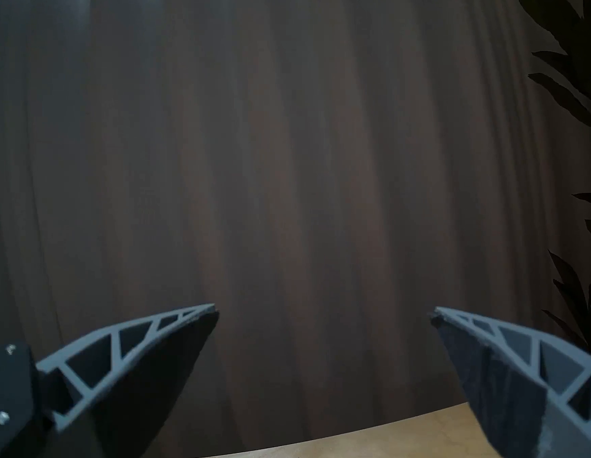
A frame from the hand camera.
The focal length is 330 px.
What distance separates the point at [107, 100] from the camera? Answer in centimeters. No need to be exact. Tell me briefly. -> Seen from the camera, the point at [107, 100] lies at a depth of 91 centimetres.
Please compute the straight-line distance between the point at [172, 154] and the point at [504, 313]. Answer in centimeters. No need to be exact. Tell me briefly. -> The distance separating the point at [172, 154] and the point at [504, 313] is roughly 110 centimetres.
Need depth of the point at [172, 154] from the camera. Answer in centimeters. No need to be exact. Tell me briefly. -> The range from the camera to the point at [172, 154] is 91 centimetres.
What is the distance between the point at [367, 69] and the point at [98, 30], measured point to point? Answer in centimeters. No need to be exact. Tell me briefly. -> Taking depth into account, the point at [367, 69] and the point at [98, 30] are 82 centimetres apart.
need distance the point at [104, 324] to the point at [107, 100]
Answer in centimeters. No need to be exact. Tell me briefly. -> The distance from the point at [104, 324] to the point at [107, 100] is 65 centimetres.
